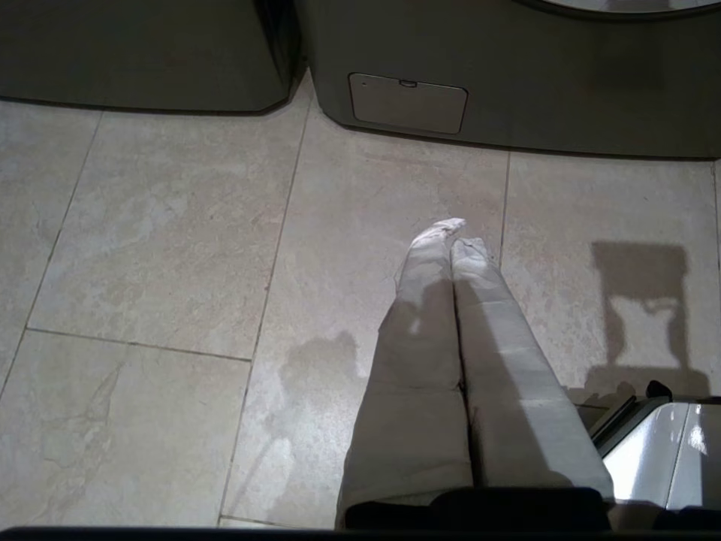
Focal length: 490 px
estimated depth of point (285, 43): 75 cm
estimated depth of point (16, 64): 80 cm
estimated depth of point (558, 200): 77 cm
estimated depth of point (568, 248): 75 cm
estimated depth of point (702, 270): 71 cm
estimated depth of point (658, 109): 63 cm
